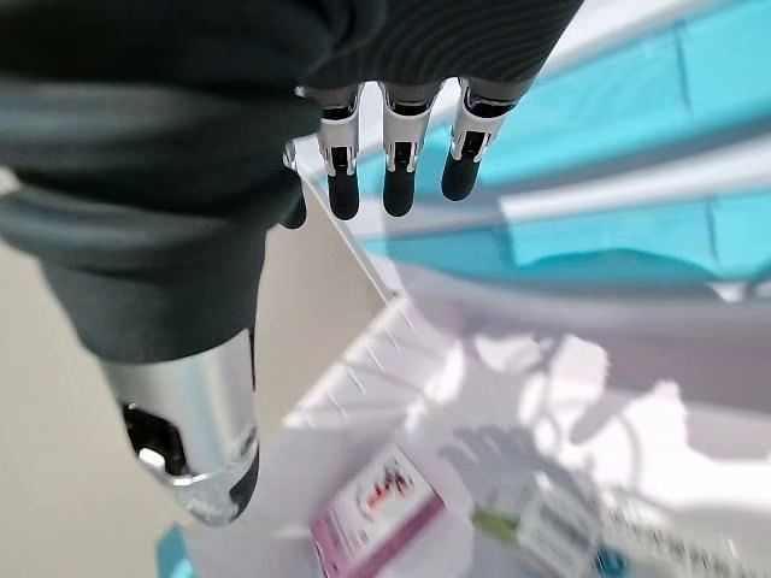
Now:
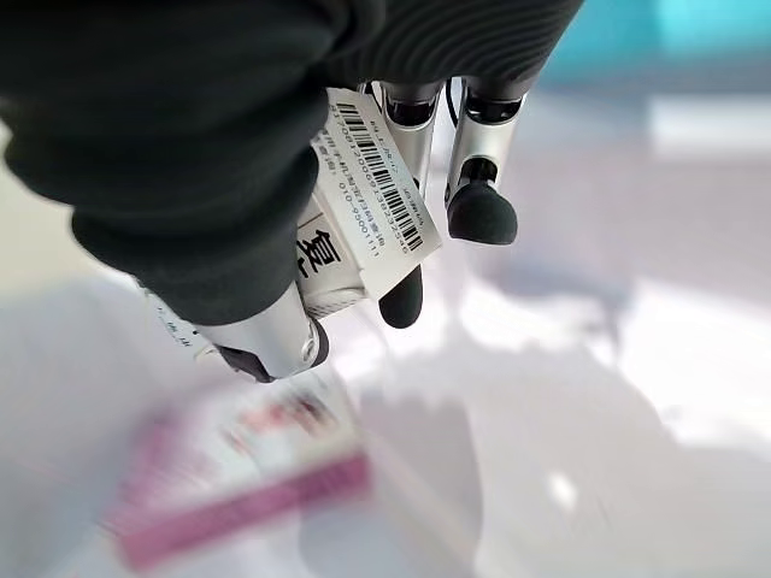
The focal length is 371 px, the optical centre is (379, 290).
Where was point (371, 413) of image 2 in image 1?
[429, 469]
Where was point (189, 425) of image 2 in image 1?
[337, 517]
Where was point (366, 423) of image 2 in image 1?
[429, 476]
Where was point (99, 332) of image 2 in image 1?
[261, 486]
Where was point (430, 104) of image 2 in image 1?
on the gripper
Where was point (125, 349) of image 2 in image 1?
[277, 488]
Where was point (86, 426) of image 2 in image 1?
[275, 541]
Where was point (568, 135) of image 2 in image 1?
[471, 278]
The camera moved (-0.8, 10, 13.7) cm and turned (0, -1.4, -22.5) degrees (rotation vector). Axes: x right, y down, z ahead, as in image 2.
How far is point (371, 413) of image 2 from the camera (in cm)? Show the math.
Same point in image 1: (429, 469)
Lens distortion: small
Without the rotation = (429, 469) rotated by (0, 1.4, 22.5) degrees = (366, 476)
Parallax in y = 476 - 413 = 63 px
Pixels from centre = 476 - 290 = 186 px
Depth = (focal length * move down - pixels from centre * move ahead) / parallax = (371 * 10 - 186 * 13.7) / 63 = (3710 - 2548.2) / 63 = 1161.8 / 63 = 18.4 cm
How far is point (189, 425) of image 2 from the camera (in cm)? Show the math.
Same point in image 1: (337, 517)
Lens distortion: small
Without the rotation = (337, 517) rotated by (0, 1.4, 22.5) degrees = (263, 484)
Parallax in x = 263 - 189 = 74 px
Pixels from centre = 263 - 379 = -116 px
Depth = (focal length * move right - pixels from centre * move ahead) / parallax = (371 * (-0.8) - (-116) * 13.7) / 74 = (-296.8 - (-1589.2)) / 74 = 1292.4 / 74 = 17.5 cm
